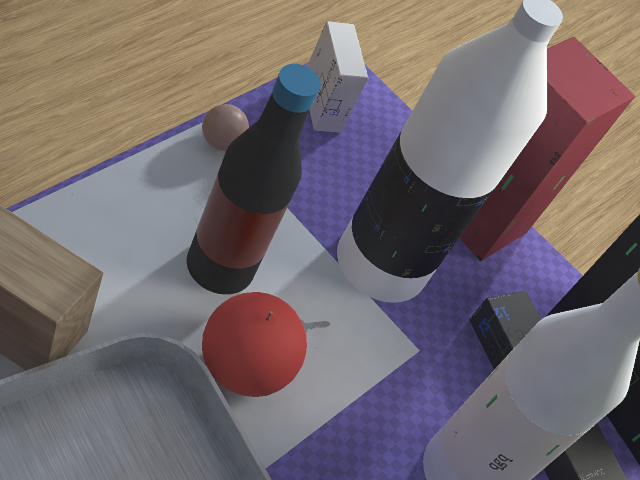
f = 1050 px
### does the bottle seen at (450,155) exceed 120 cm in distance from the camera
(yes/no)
no

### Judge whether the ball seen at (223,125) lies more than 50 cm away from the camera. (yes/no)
yes

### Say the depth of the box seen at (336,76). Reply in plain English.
I'd say 97.3 cm.

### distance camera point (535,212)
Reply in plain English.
Roughly 98.3 cm.

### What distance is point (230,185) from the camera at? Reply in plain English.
About 78.2 cm from the camera.

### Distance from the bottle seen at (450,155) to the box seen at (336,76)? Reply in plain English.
It comes to 22.7 cm.

